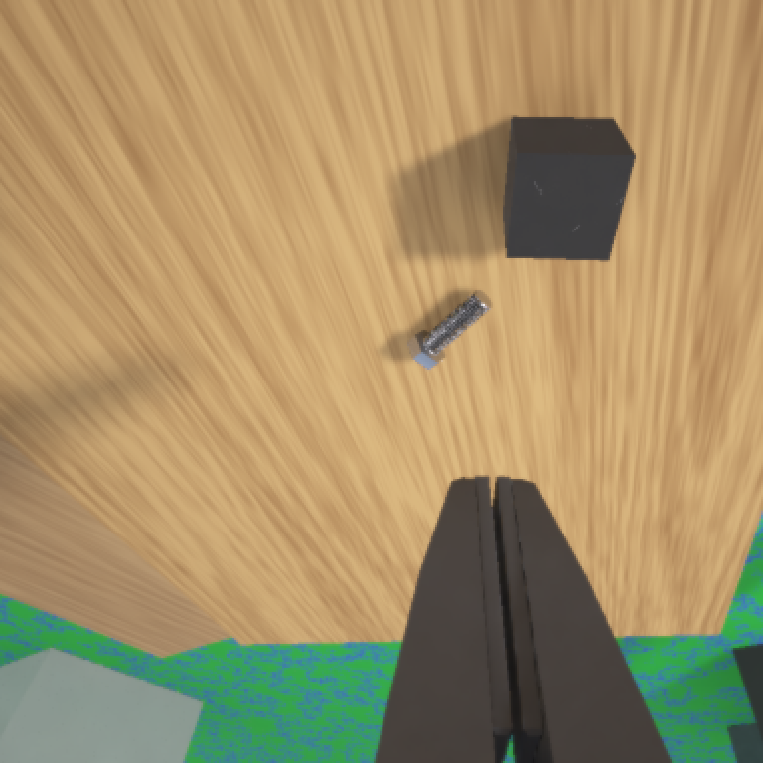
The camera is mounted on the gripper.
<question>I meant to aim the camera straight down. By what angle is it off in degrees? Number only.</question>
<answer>44</answer>
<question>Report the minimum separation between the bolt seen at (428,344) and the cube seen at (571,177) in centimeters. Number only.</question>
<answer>2.5</answer>
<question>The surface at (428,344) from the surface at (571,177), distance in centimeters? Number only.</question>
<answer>7.7</answer>
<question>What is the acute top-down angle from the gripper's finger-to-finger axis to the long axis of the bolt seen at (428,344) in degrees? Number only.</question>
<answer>51</answer>
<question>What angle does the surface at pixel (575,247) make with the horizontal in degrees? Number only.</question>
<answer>0</answer>
